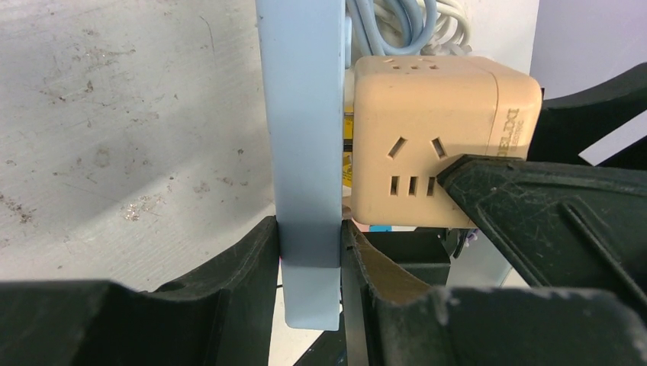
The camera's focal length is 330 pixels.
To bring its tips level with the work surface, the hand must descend 3.3 inches.
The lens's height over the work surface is 7.2 inches.
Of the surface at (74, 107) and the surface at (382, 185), the surface at (74, 107) is lower.
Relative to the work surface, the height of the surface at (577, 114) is 6.1 inches.
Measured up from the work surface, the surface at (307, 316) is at 3.5 inches.
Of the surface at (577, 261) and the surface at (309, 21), the surface at (309, 21) is lower.
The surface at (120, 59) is 0.0 inches above the work surface.
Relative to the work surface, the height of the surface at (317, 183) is 3.9 inches.
